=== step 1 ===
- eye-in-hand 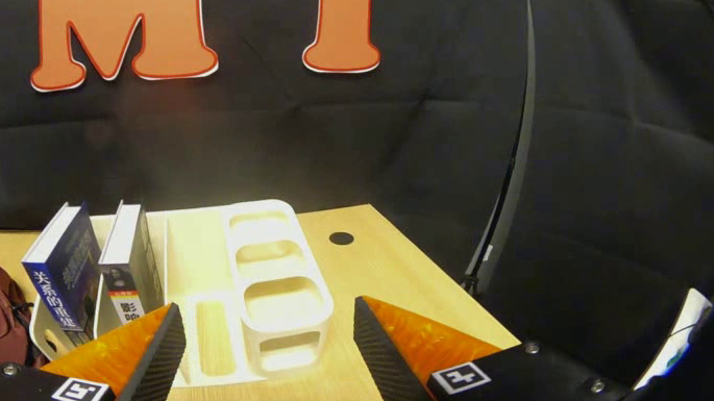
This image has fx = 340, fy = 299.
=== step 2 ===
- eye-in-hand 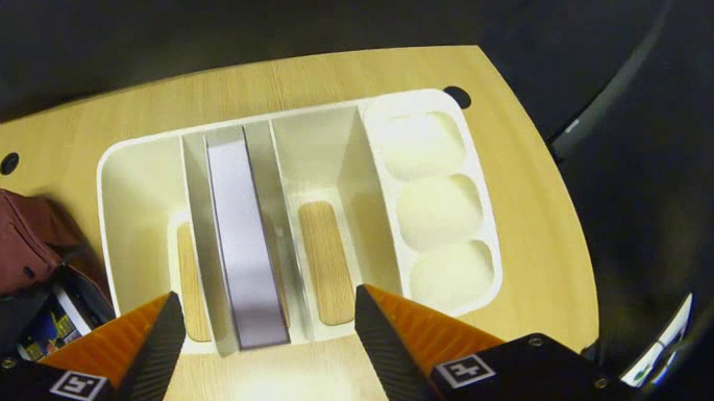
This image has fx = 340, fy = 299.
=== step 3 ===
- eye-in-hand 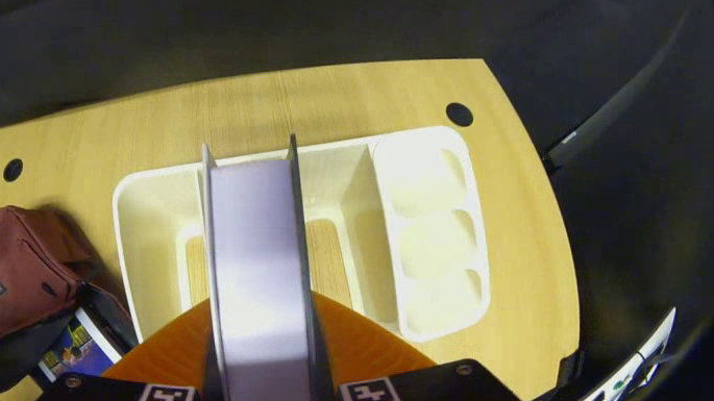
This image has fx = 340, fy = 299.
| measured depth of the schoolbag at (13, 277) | 26 cm |
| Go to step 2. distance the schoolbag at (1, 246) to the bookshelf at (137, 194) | 24 cm |
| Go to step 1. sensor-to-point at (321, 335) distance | 35 cm |
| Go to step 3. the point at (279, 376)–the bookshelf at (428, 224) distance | 25 cm |
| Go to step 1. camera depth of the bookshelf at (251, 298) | 34 cm |
